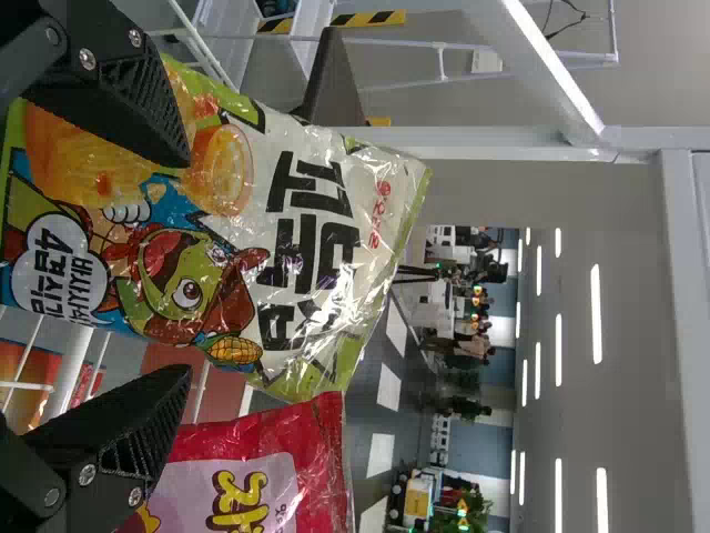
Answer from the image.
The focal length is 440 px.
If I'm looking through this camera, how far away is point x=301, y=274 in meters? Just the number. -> 0.230
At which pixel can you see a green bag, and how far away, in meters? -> x=277, y=167, 0.226 meters
